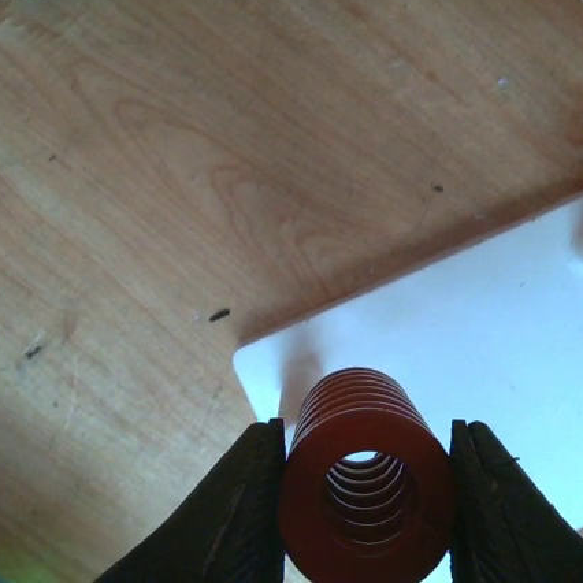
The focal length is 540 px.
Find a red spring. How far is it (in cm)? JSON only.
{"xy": [360, 520], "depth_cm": 9.1}
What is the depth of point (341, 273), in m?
0.21
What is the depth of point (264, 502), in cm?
7.5
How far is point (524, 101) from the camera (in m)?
0.22
